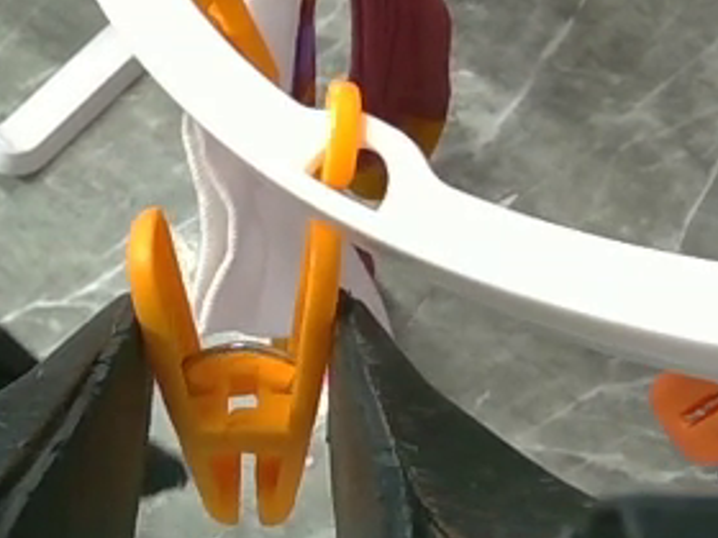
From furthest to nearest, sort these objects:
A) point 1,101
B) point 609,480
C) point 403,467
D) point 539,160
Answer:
point 1,101, point 539,160, point 609,480, point 403,467

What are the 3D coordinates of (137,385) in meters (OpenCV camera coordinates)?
(-0.030, 0.015, 0.134)

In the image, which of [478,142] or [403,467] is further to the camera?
[478,142]

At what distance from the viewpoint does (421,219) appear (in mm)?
119

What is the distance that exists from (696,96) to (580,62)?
0.063 m

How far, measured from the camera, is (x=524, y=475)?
8.5 cm

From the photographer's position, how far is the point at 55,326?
0.539 metres

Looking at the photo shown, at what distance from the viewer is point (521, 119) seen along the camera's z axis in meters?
0.554

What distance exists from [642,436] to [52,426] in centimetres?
42.9

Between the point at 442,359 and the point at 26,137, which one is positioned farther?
the point at 26,137

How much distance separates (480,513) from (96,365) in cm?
5.3

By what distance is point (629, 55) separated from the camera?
56.1 cm

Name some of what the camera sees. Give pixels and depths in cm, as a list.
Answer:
- orange clip (242, 400): 14.3 cm

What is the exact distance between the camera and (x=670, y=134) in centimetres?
54.1

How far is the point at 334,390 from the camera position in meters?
0.137

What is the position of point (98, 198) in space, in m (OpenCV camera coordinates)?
(-0.148, -0.040, 0.564)

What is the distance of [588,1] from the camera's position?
576 mm

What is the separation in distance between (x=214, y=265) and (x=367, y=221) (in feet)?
0.328
